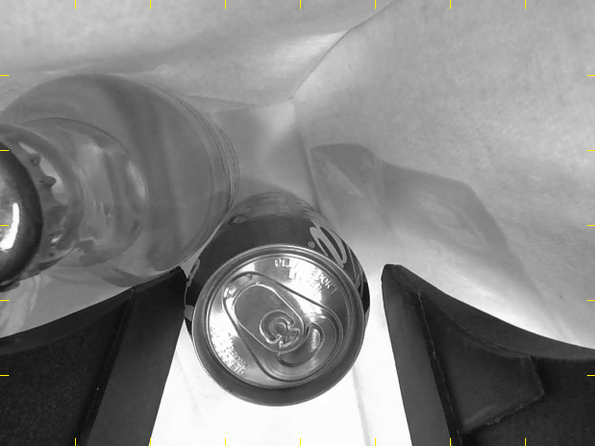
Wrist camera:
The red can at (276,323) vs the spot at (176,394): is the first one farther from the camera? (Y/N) N
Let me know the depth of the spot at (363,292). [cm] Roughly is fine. The camera is 12 cm from the spot at (363,292).
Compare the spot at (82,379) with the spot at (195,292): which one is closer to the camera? Should be the spot at (82,379).
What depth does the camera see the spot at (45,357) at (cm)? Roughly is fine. Estimated at 7 cm.
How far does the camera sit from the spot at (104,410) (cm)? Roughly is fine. Looks like 9 cm.
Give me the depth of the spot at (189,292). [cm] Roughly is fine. It's about 12 cm away.
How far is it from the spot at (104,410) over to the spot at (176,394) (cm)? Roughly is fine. Approximately 17 cm.
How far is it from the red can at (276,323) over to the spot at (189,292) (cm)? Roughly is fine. The distance is about 3 cm.
